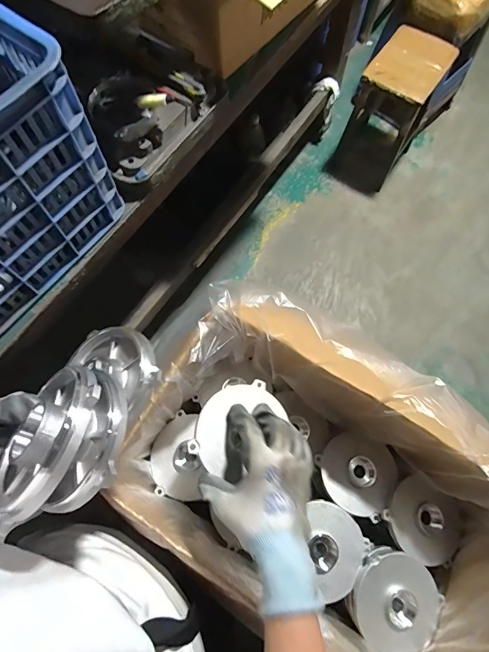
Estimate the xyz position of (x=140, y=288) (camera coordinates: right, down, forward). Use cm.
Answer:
(-38.5, -14.0, 135.5)

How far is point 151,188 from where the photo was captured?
0.73 metres

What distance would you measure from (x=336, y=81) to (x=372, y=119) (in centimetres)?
34.9

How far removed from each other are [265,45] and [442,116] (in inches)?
51.47

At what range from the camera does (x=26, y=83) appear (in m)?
0.43

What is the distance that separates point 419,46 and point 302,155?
1.780ft

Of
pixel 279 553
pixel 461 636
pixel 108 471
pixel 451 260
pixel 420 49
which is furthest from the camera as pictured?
pixel 451 260

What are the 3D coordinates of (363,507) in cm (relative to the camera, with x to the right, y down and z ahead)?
(16.4, 25.1, 50.5)

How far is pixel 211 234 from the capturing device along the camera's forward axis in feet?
4.07

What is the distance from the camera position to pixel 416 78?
1216 millimetres

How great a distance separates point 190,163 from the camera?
0.86m

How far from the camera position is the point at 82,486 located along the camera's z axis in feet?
0.88

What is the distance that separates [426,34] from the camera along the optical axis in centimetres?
132.8

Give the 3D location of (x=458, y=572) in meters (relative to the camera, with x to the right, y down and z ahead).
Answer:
(0.276, 0.317, 0.471)

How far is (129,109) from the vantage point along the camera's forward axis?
0.69m

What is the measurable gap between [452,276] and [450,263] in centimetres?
5.8

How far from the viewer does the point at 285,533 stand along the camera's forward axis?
12.41 inches

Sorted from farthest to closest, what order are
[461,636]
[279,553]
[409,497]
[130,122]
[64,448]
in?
[130,122], [409,497], [461,636], [279,553], [64,448]

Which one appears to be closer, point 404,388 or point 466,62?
point 404,388

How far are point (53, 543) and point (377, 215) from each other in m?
1.58

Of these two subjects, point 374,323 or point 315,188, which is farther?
point 315,188

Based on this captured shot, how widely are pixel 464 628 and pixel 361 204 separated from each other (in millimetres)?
1468

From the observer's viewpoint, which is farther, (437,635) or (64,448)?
(437,635)
